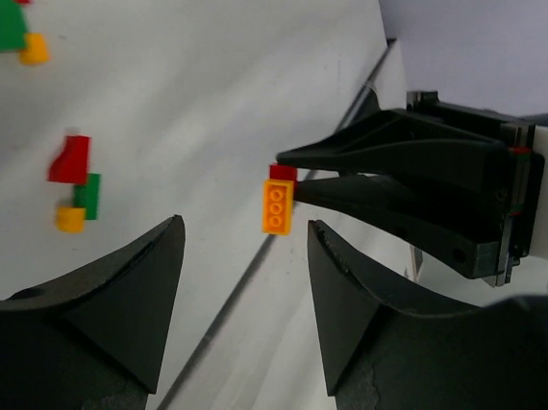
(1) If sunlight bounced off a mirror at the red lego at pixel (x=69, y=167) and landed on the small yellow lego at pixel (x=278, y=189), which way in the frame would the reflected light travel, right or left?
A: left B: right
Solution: B
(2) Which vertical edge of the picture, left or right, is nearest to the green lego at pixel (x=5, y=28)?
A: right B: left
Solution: B
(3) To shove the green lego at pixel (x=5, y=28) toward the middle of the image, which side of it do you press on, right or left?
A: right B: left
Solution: B
